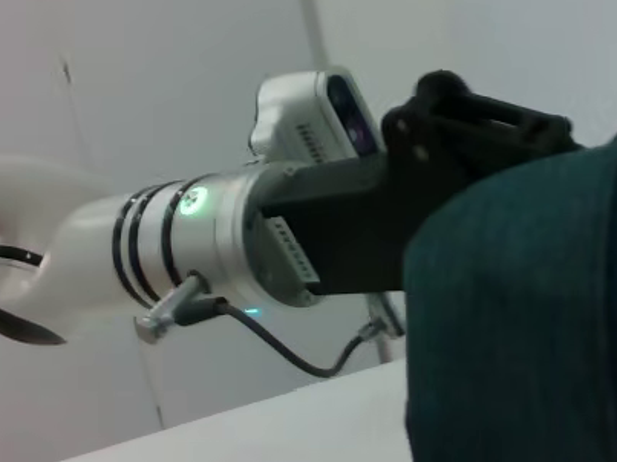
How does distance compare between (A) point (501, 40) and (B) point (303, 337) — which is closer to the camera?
(A) point (501, 40)

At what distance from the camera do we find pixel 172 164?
1309mm

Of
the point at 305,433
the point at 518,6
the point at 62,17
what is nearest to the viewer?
the point at 305,433

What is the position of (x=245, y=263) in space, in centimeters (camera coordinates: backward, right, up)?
(-34.0, -2.3, -1.2)

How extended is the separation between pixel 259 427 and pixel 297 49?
0.77m

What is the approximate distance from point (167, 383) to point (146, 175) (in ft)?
0.99

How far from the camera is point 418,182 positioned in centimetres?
29.1

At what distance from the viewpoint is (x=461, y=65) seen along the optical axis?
0.93 metres

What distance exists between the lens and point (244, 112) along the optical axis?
131.4cm

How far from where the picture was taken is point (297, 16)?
130.9 centimetres

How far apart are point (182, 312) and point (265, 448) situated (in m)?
0.28

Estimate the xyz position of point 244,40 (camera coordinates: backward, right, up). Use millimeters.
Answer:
(-1303, -87, 262)

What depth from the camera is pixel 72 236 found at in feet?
1.36

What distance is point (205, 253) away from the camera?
35.3 cm

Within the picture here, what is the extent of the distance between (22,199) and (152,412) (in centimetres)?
95.5

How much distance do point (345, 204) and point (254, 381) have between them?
1082 millimetres

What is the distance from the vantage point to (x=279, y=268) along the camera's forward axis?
0.35 meters

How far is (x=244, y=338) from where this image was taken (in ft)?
4.45

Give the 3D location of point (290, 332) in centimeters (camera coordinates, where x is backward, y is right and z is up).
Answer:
(-136.3, -2.7, -15.0)

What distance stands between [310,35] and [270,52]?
0.06 meters

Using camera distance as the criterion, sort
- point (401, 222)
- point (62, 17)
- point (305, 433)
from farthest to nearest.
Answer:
1. point (62, 17)
2. point (305, 433)
3. point (401, 222)

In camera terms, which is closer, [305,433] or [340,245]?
[340,245]

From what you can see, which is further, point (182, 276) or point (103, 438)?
point (103, 438)
